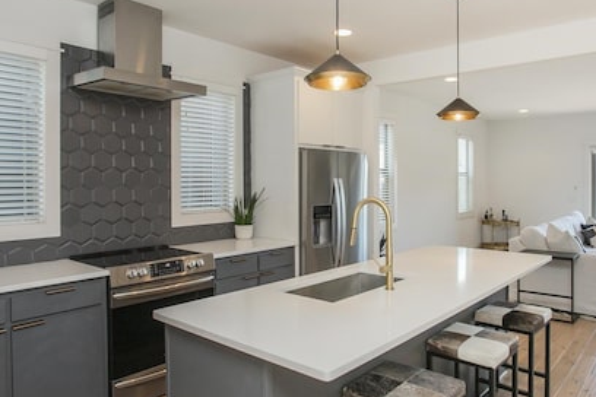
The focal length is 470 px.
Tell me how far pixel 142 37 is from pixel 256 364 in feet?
8.38

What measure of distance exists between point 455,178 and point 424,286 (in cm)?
572

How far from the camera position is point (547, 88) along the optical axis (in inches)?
221

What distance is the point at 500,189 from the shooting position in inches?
346

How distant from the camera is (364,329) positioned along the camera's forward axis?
166 cm

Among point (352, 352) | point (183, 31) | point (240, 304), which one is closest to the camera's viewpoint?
point (352, 352)

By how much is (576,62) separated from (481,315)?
121 inches

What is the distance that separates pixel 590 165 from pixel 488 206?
196 centimetres

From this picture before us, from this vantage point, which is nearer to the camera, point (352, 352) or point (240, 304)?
point (352, 352)

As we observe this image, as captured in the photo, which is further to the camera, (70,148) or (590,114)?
(590,114)

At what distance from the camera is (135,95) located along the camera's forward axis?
3.49 metres

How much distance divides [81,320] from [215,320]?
54.7 inches

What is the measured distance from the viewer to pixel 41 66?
10.4 ft

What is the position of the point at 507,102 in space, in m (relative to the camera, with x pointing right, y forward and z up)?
(3.13, 6.65, 1.43)

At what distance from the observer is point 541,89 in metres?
5.70

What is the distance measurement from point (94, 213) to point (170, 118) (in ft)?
3.07

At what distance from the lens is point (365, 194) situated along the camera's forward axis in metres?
4.64

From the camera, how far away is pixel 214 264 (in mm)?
3345

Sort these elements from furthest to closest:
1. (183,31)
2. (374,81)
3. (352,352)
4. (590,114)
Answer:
(590,114), (374,81), (183,31), (352,352)

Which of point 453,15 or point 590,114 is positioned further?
point 590,114

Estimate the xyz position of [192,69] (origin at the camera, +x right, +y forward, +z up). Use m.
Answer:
(-0.87, 3.96, 1.08)

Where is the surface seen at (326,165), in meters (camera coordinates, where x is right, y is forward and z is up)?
(0.26, 4.13, 0.29)

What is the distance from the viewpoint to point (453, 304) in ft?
6.38
